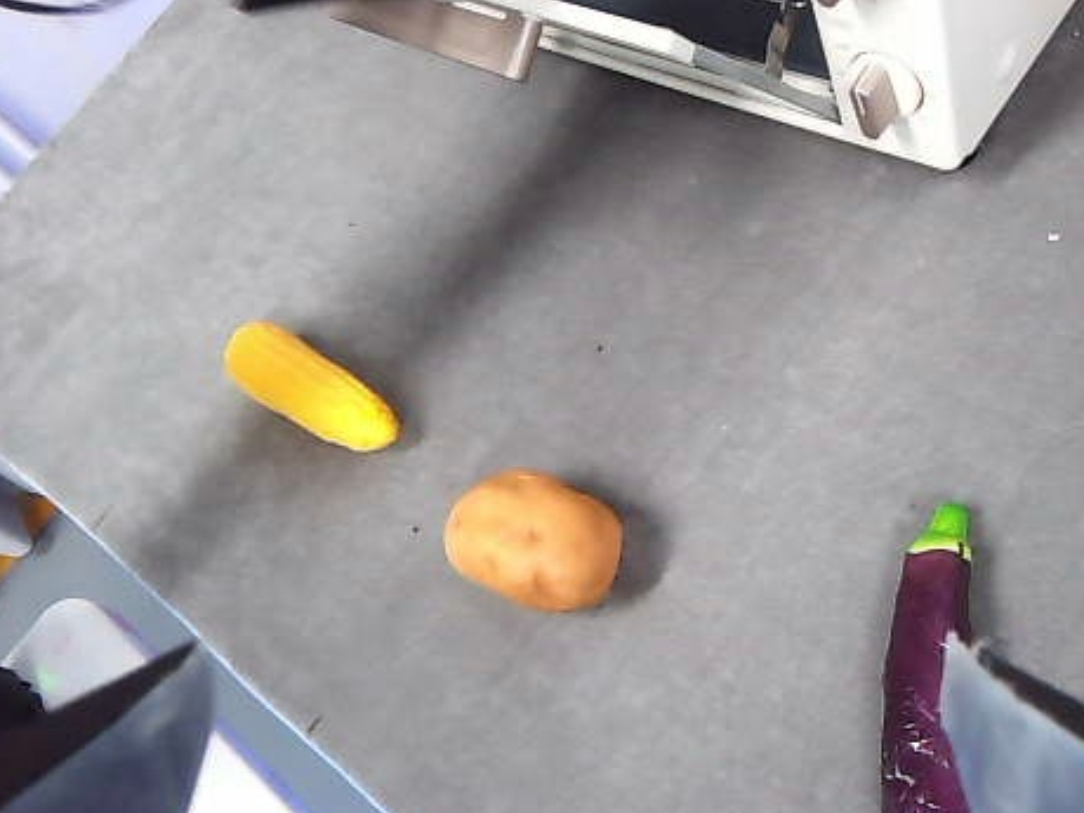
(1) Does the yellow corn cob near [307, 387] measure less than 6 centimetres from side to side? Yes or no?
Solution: yes
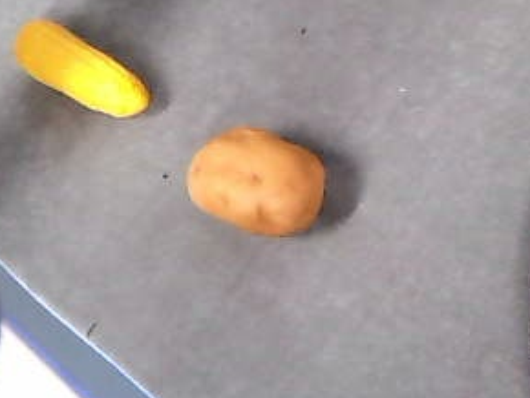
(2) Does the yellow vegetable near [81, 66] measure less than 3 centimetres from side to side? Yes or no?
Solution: no
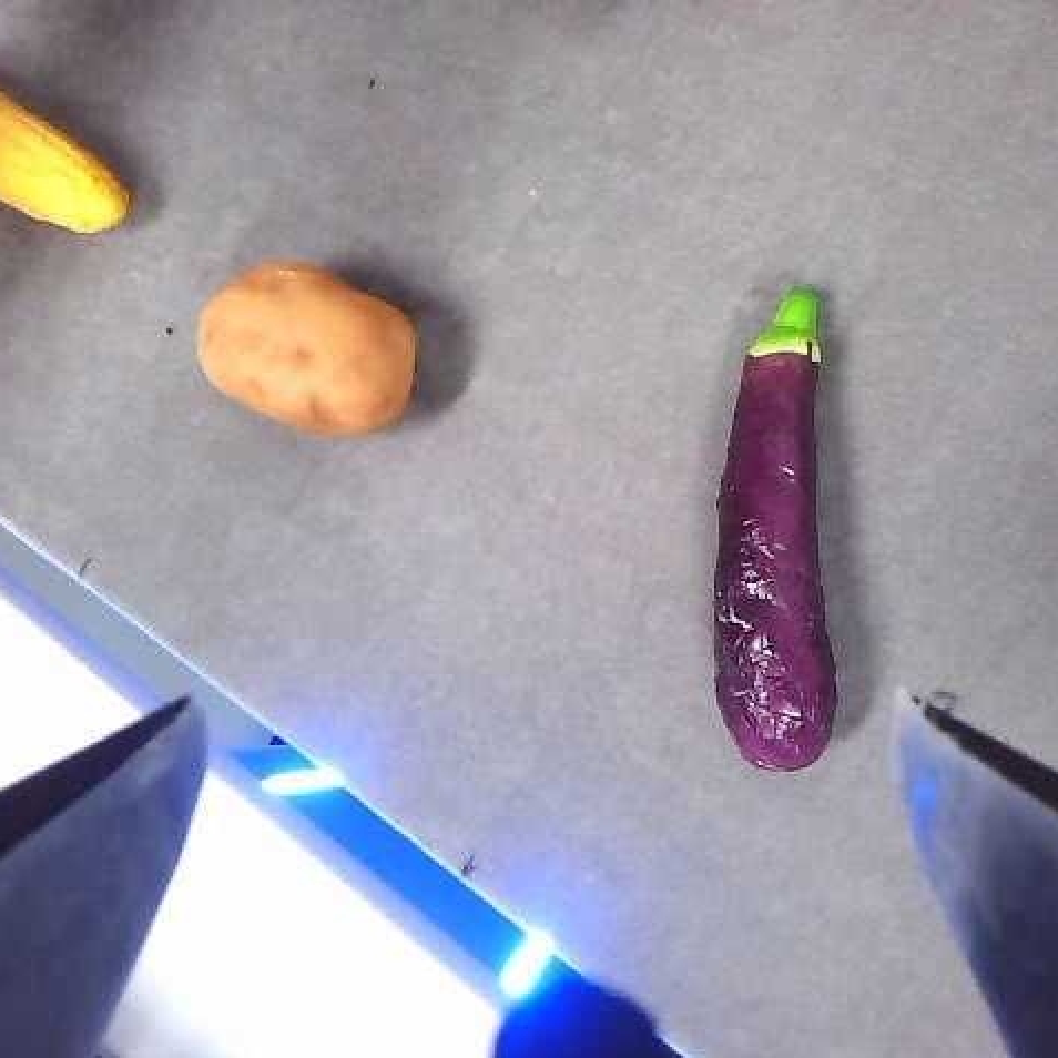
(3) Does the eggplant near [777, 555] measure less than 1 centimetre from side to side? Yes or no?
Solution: no
